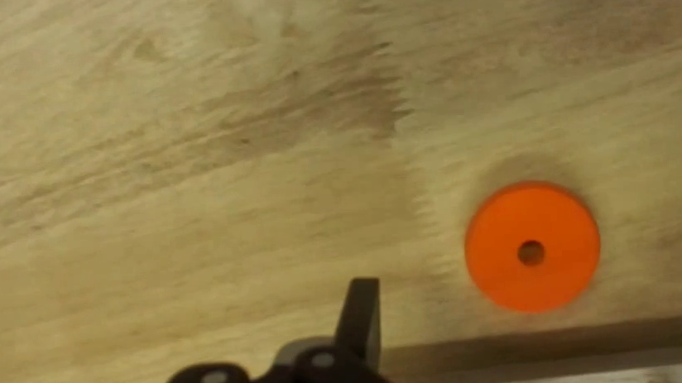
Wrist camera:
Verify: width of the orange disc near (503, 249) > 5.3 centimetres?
no
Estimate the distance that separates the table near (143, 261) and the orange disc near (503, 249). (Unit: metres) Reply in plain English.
The direct distance between the table near (143, 261) and the orange disc near (503, 249) works out to 0.109 metres.
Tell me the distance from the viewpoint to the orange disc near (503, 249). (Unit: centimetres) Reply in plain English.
The camera is separated from the orange disc near (503, 249) by 17.1 centimetres.
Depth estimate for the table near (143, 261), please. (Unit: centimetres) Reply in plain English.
Measured from the camera, the table near (143, 261) is 18.5 centimetres away.
